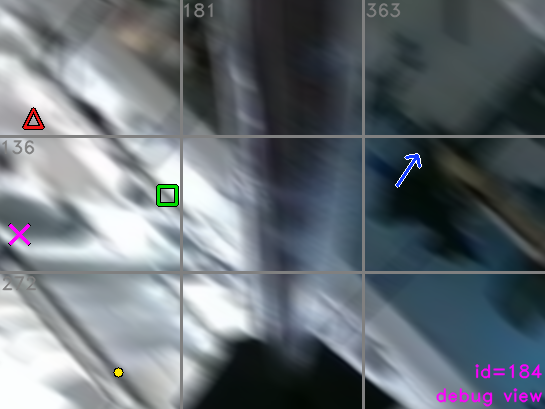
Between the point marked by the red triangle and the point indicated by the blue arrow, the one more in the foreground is the point indicated by the blue arrow.
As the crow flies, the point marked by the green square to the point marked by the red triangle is 0.89 m.
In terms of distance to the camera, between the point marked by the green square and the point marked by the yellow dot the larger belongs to the point marked by the green square.
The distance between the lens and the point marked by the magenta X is 3.65 m.
